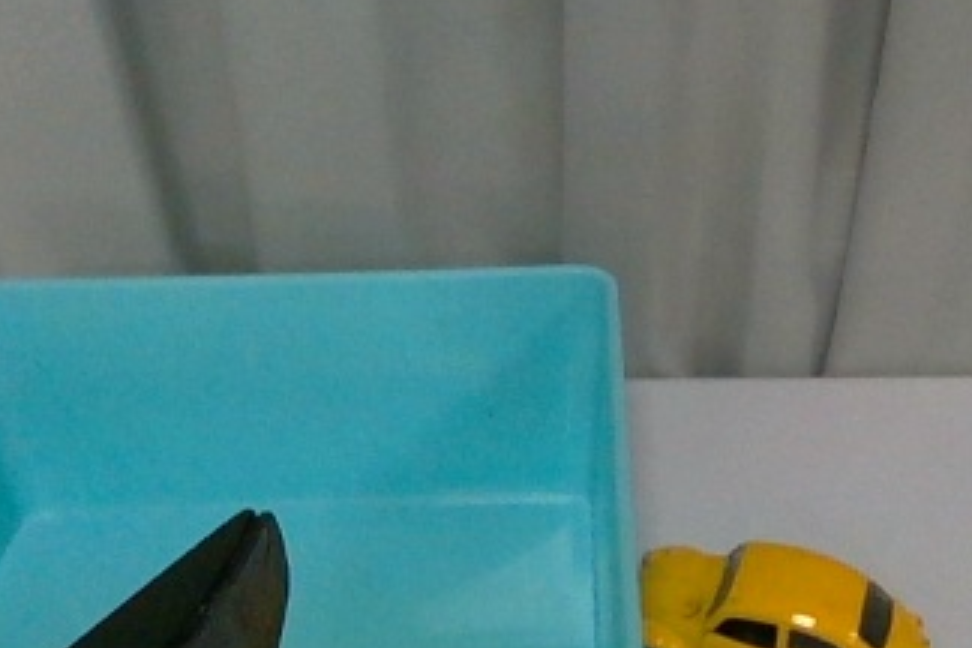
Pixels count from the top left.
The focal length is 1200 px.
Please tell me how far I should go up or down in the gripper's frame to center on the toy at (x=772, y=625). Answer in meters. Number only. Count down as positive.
0.217
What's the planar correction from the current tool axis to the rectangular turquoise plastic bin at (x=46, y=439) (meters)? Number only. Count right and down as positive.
(-0.231, 0.209)
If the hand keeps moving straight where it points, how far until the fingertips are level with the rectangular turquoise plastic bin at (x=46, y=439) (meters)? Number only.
0.278
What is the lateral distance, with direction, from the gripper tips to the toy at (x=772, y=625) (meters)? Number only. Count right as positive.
0.033
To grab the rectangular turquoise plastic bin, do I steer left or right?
left
